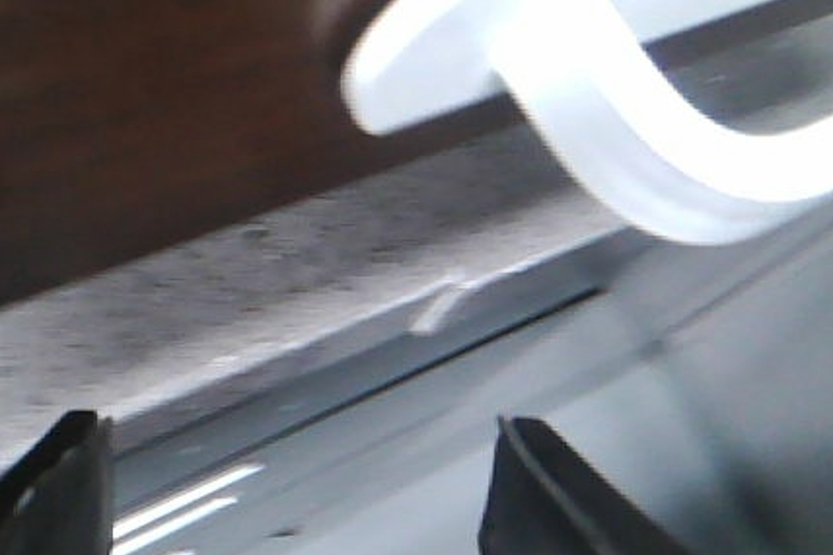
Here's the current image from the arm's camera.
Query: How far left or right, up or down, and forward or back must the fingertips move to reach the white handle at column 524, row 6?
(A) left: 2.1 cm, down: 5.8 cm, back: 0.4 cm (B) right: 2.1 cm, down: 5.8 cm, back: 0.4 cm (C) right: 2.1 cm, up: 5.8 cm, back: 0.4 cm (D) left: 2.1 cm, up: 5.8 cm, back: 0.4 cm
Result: C
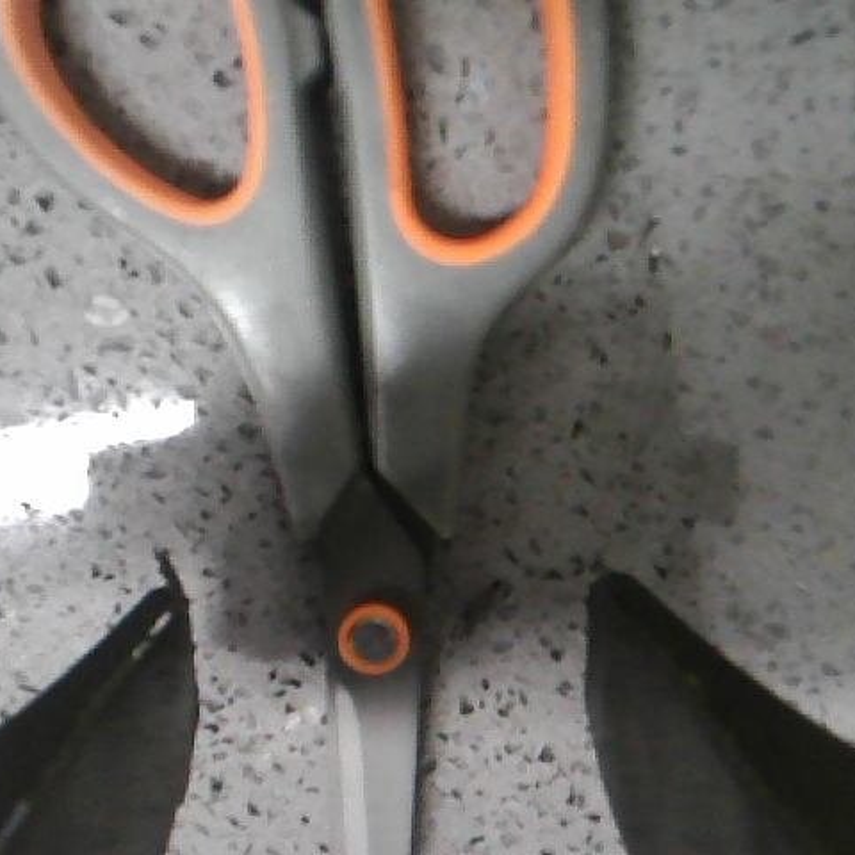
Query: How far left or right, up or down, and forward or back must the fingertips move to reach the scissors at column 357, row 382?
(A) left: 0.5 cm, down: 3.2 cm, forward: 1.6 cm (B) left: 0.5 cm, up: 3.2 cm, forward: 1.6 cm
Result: B
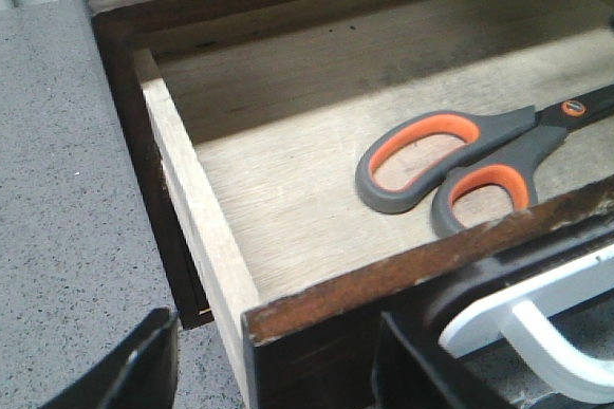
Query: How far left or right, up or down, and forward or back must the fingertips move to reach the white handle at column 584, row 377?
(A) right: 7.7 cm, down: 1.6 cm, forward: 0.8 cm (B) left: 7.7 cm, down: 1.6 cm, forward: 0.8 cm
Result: A
